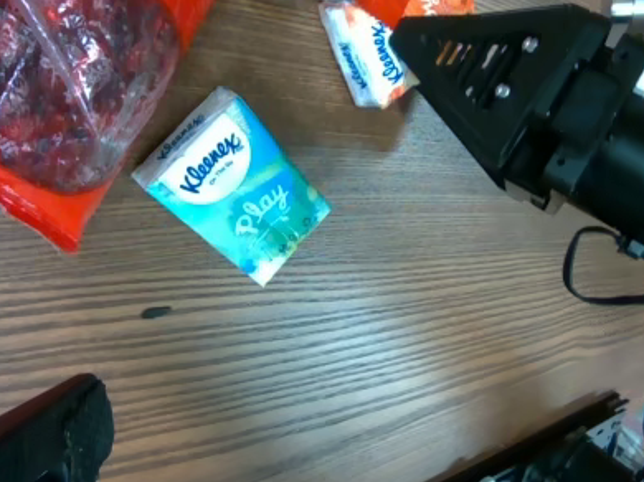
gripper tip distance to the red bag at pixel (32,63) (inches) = 5
